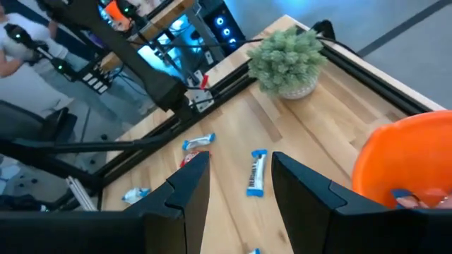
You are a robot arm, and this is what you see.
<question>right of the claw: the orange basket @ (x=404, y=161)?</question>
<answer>Yep.</answer>
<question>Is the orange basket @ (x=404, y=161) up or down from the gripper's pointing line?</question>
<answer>Down.</answer>
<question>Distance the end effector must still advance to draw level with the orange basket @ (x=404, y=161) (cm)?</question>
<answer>14.2 cm forward.</answer>
